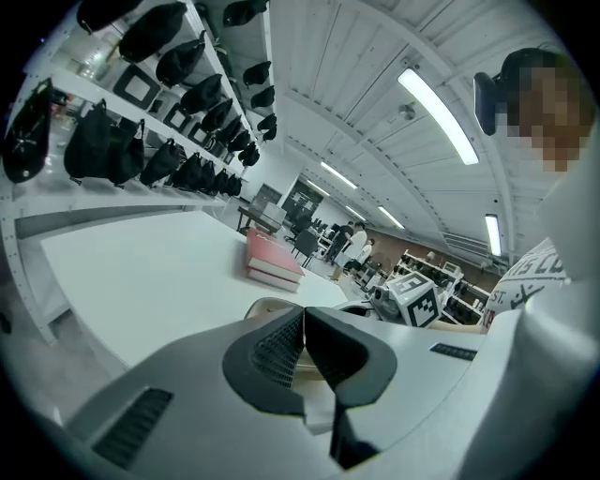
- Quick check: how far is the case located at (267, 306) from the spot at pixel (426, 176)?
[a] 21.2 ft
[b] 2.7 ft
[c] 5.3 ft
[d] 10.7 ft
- [d] 10.7 ft
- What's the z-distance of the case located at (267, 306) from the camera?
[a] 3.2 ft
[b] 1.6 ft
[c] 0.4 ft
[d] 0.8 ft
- [d] 0.8 ft
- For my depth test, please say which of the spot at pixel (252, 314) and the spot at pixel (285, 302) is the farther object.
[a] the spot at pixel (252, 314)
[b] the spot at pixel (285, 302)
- [b] the spot at pixel (285, 302)
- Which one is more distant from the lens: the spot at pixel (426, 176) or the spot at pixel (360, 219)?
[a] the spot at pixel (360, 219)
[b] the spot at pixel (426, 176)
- [a] the spot at pixel (360, 219)
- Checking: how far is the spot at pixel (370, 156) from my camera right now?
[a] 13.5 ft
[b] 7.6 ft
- [b] 7.6 ft
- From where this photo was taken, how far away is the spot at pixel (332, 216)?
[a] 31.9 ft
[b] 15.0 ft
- [b] 15.0 ft
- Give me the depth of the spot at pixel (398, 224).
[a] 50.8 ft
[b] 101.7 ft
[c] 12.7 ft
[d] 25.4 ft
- [c] 12.7 ft
